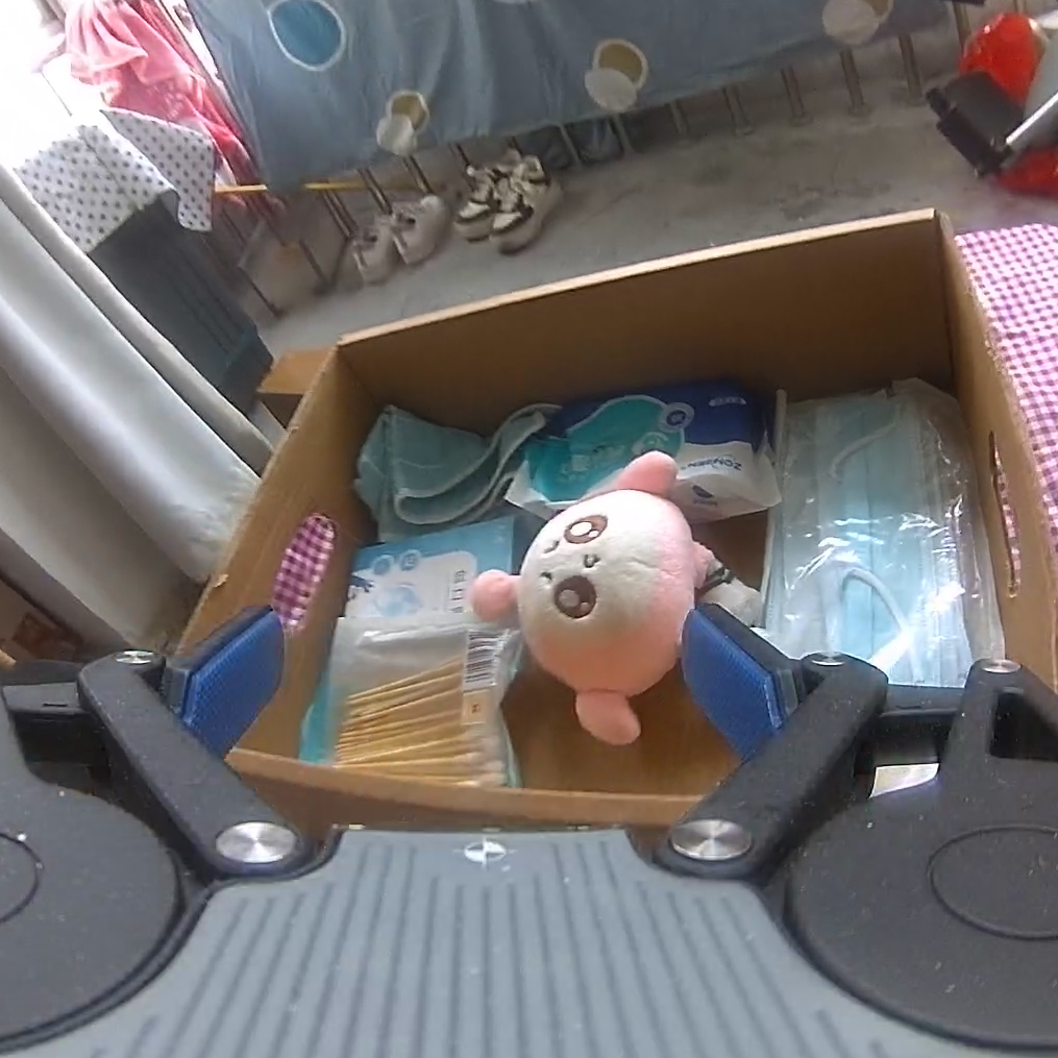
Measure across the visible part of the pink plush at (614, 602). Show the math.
True size: about 8.8 cm
Edge pixels: (545, 669), (690, 530)
Size in the image = sqrt((690 - 545)^2 + (669 - 530)^2) = 201 px
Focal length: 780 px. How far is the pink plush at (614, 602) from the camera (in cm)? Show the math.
Depth = focal length * true size / size in the image = 780 * 8.8 / 201 = 34.1 cm
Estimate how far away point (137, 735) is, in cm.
7.2
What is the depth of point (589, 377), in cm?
44.3
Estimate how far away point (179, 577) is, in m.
1.35
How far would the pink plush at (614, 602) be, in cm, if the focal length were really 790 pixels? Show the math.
Depth = focal length * true size / size in the image = 790 * 8.8 / 201 = 34.6 cm
